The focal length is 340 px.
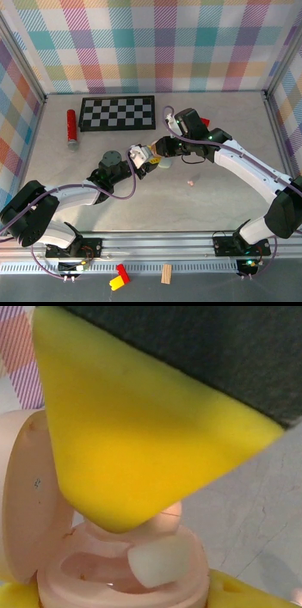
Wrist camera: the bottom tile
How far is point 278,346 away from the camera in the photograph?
3.7 centimetres

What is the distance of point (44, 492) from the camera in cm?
8.0

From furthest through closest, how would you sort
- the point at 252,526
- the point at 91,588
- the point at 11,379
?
1. the point at 11,379
2. the point at 252,526
3. the point at 91,588

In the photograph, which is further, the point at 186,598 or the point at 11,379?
the point at 11,379

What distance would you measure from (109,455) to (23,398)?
26.18 inches

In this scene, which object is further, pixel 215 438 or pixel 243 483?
pixel 243 483

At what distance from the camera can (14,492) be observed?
0.065 meters

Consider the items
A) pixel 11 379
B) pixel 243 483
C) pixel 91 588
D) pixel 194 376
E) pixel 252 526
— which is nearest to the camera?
pixel 194 376

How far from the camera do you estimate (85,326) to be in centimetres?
4.0

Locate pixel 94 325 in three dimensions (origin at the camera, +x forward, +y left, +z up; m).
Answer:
(0.040, 0.007, 0.015)

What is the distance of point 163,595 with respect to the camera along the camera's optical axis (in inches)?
2.47

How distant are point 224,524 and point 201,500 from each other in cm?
4.2

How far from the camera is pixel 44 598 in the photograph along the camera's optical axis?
0.212ft

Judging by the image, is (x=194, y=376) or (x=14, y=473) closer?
(x=194, y=376)

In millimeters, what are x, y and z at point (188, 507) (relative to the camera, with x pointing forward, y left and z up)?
(372, -41, -56)

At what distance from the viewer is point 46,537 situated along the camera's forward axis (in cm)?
8.0

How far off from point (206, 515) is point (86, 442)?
32.3 centimetres

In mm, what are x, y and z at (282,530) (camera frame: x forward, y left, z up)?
(329, -124, -70)

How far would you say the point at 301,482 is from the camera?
1.258 feet

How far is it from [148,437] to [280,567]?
0.291 metres

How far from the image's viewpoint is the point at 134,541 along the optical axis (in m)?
0.070

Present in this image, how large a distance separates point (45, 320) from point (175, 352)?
16mm
